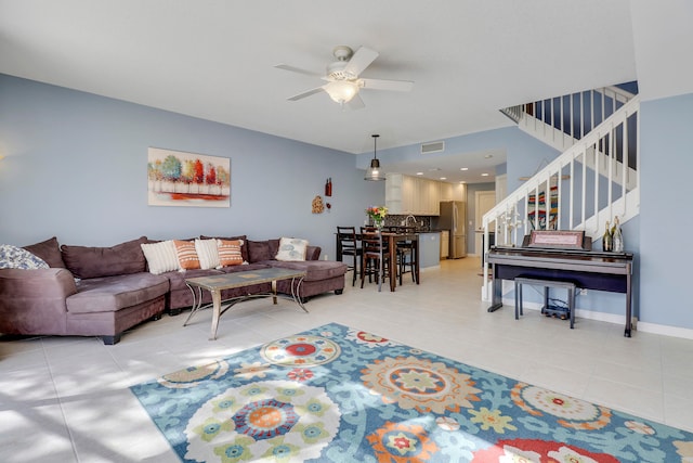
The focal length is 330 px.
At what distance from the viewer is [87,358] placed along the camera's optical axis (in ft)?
8.68

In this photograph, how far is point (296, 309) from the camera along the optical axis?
409 cm

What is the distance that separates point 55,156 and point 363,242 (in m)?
4.13

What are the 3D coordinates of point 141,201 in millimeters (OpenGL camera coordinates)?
(-2722, 402, -4418)

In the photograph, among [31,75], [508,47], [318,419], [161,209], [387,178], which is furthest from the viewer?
[387,178]

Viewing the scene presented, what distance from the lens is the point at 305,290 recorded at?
175 inches

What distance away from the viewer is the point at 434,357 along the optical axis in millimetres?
2670

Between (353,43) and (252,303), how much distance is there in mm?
3221

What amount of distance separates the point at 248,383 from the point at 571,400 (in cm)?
203

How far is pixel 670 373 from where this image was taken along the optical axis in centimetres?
240

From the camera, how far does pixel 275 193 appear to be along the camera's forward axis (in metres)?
5.91

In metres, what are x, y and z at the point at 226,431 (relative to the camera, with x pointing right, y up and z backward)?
(-0.62, -1.03, -1.72)

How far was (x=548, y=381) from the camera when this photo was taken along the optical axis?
228 centimetres

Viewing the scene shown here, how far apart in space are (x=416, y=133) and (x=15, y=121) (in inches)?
206

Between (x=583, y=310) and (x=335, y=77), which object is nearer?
(x=335, y=77)

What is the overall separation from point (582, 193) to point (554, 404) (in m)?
3.12

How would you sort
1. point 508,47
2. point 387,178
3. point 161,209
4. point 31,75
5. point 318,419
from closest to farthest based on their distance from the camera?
point 318,419
point 508,47
point 31,75
point 161,209
point 387,178

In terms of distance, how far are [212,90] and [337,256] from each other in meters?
3.77

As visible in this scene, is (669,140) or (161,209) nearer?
(669,140)

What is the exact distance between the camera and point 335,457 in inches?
60.4

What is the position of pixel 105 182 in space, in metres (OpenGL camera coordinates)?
(-2.98, 0.60, -4.12)

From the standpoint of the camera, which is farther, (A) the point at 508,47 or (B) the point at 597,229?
(B) the point at 597,229

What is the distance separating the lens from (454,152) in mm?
5793
